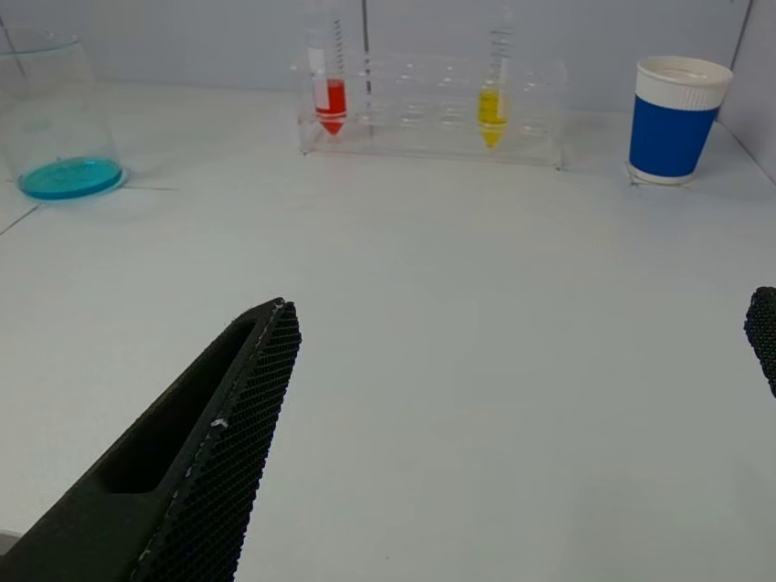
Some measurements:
longest dimension the blue-sleeved paper cup seen at <681, 83> 0.109 m
How far off is the blue-sleeved paper cup seen at <681, 83> from whoever took this picture? 0.457 m
Would a 0.16 m slot accommodate the blue-sleeved paper cup seen at <681, 83> widthwise? (yes/no) Yes
